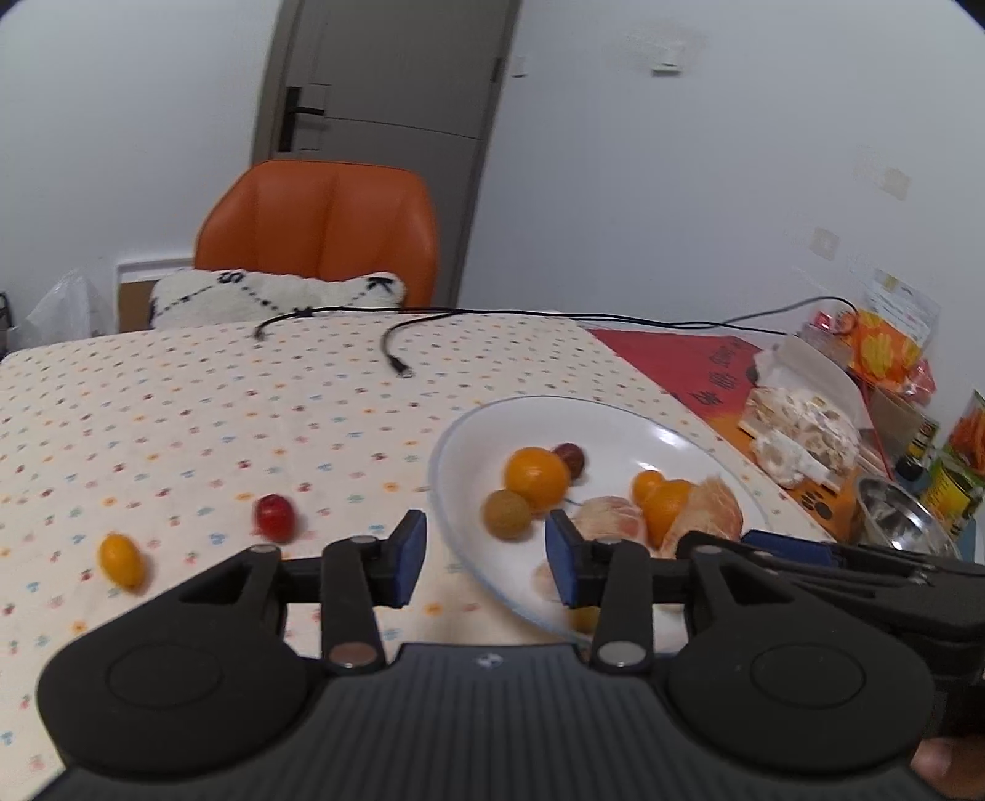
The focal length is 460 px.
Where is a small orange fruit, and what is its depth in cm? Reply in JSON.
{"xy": [535, 474], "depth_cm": 25.3}
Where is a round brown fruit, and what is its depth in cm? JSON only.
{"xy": [508, 516], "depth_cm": 23.6}
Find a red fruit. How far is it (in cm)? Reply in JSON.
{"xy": [275, 518], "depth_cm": 20.9}
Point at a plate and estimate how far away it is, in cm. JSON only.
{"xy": [620, 443], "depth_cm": 32.4}
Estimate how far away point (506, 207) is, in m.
1.560
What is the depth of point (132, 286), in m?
1.149
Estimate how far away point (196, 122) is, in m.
1.058
